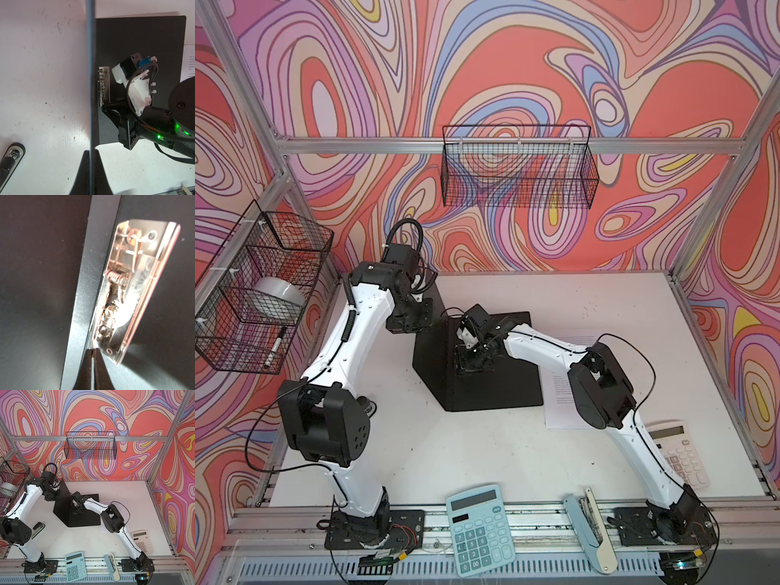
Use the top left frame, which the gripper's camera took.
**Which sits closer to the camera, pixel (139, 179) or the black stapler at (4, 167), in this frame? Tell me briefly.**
Should be the black stapler at (4, 167).

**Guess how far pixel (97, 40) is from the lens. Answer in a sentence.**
That's 26.4 cm.

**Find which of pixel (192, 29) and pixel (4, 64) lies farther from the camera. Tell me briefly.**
Pixel (192, 29), I'd say.

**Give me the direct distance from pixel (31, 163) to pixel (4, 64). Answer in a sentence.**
It comes to 24.5 cm.

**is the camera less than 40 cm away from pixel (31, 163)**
yes

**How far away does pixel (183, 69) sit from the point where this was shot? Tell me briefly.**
Maybe 33.8 cm.

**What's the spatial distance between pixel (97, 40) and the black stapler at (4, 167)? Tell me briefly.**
33.0 cm

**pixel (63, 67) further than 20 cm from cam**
yes

